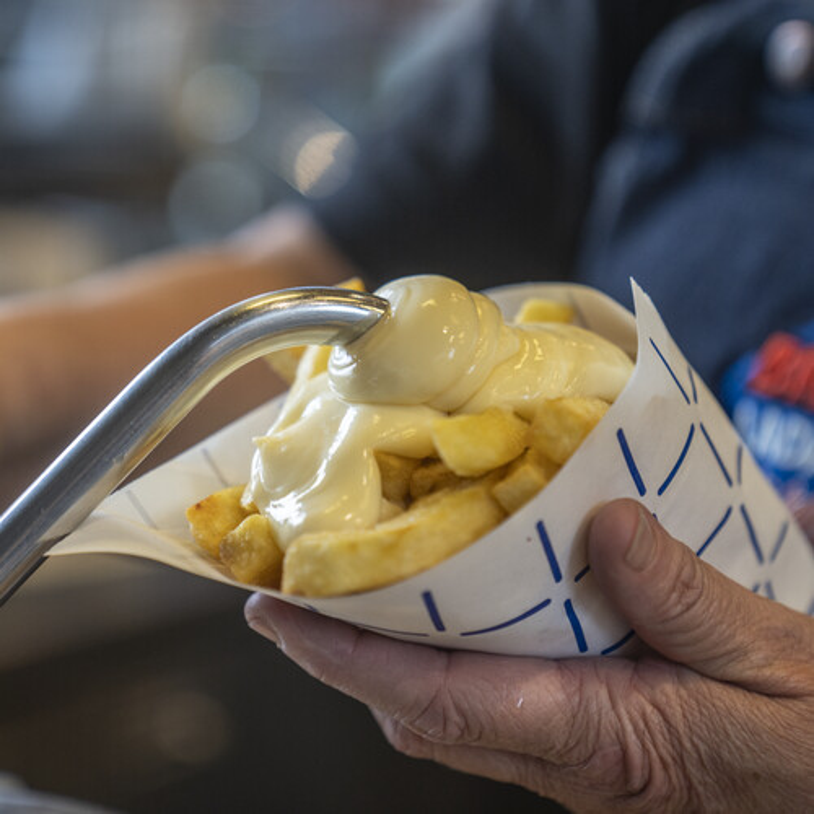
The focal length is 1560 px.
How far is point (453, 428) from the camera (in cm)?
36.4
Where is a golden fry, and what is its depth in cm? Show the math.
Location: (389, 544)
Endpoints: (284, 582), (498, 507)
Size in the image = sqrt((498 - 284)^2 + (582 - 507)^2) = 227 px
Physical size: about 5.2 cm
Distance from the camera = focal length * physical size / size in the image = 1560 * 5.2 / 227 = 35.7 cm
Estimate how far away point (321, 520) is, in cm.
37.0
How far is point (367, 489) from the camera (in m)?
0.375
